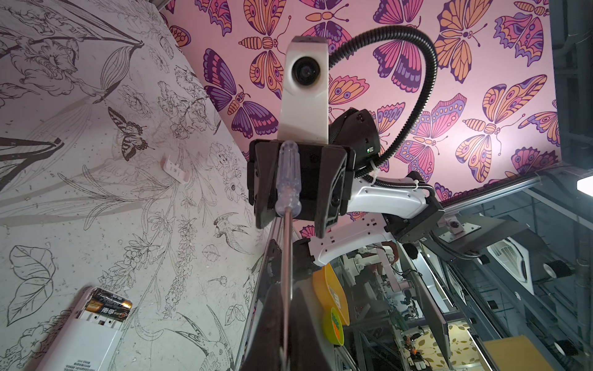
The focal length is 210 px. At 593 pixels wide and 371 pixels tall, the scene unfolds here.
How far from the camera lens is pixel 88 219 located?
267 millimetres

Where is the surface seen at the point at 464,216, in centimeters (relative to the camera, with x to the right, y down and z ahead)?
(70.2, 12.6, 80.7)

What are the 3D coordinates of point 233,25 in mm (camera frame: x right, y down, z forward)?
(-157, -448, 640)

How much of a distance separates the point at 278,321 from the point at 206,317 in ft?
1.21

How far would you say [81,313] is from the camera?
0.720 ft

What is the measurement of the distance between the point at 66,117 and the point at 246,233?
41.3 centimetres

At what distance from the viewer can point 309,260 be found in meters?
0.52

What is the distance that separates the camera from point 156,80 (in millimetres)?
483

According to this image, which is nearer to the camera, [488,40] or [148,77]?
[148,77]

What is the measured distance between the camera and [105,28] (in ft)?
1.33

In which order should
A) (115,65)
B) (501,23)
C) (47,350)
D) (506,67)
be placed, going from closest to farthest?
(47,350), (115,65), (501,23), (506,67)

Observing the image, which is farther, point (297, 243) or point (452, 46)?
point (452, 46)

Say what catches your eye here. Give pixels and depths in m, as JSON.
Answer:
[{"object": "open remote", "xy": [80, 338], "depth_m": 0.210}, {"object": "batteries", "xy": [109, 306], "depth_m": 0.241}, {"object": "table", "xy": [96, 209], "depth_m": 0.279}]

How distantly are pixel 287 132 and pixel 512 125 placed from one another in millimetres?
870

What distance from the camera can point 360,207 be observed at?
353 mm

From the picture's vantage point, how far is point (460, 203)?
0.77m

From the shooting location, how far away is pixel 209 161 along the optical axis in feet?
1.80

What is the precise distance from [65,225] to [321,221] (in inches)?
11.94
